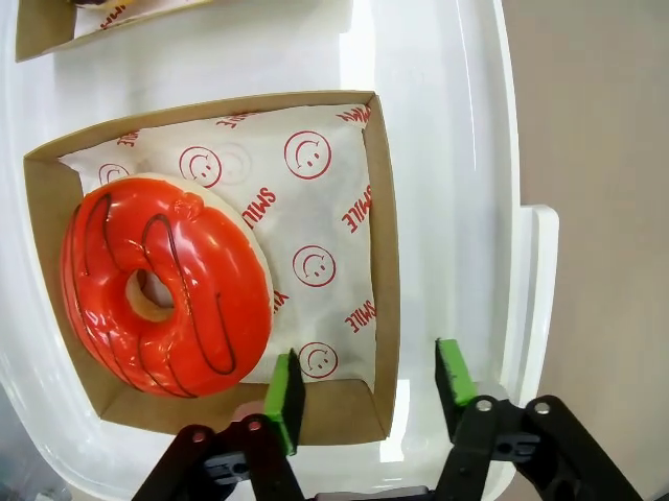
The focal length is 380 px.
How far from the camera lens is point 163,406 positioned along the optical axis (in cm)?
15.5

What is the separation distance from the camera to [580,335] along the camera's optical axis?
0.535 feet

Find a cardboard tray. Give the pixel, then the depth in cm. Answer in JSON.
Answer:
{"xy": [382, 262], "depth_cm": 14.2}

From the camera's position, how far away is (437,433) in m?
0.18

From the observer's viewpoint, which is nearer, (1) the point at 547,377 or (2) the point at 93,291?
(2) the point at 93,291

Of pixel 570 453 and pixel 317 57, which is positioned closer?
pixel 570 453

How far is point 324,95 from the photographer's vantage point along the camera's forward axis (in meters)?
0.12

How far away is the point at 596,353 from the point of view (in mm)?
166

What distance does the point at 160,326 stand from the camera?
130mm

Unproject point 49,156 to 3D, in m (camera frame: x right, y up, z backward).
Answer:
(-0.116, 0.041, -0.120)

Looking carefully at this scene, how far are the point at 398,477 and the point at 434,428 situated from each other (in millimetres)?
40

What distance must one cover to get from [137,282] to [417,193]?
117 mm

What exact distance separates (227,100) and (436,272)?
0.10 metres

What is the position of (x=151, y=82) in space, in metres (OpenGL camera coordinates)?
(-0.075, 0.072, -0.133)

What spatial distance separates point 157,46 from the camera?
12.8 centimetres

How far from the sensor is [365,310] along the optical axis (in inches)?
6.17

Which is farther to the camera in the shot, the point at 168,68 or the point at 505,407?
the point at 168,68

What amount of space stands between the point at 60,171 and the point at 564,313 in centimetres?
24.1
